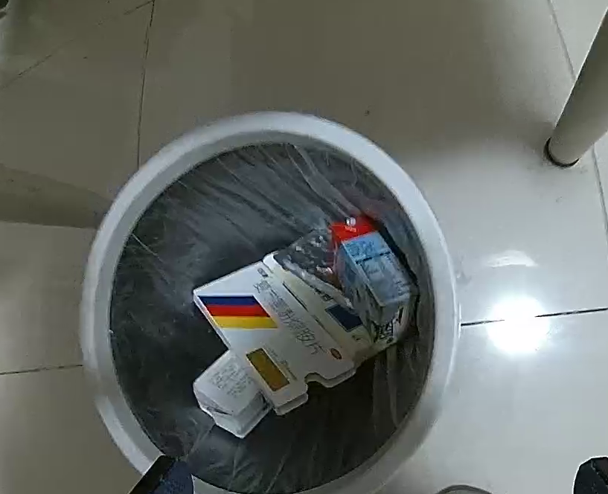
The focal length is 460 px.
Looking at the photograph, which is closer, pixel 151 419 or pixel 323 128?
pixel 323 128

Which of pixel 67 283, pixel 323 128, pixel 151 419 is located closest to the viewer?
pixel 323 128

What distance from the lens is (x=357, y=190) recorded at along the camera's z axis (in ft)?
0.973

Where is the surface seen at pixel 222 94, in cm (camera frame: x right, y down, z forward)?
(-11.4, -20.9, 59.8)

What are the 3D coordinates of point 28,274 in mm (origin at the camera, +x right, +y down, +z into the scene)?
(-480, 25, 696)

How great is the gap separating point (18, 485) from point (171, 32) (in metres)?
0.818

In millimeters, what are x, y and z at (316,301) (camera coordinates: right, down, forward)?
(11, 47, 395)

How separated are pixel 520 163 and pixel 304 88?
280mm

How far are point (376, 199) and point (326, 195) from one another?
0.206 feet

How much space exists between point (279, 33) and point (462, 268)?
40.1cm

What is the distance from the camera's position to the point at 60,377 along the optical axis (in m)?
0.643

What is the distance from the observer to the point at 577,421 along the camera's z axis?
42.3 centimetres

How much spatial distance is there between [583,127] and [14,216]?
0.868 metres

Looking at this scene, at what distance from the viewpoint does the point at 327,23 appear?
576 mm

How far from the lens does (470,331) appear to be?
0.477m

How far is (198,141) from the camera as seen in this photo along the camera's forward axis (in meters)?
0.299

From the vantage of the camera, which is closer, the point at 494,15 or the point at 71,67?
the point at 494,15

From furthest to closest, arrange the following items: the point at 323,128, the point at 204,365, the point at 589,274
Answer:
the point at 589,274
the point at 204,365
the point at 323,128

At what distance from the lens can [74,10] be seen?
73.8 centimetres

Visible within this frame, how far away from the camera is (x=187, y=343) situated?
387mm

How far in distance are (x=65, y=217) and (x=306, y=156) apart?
54.6 centimetres

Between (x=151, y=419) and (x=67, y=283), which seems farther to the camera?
(x=67, y=283)

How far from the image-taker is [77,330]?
64.1 cm
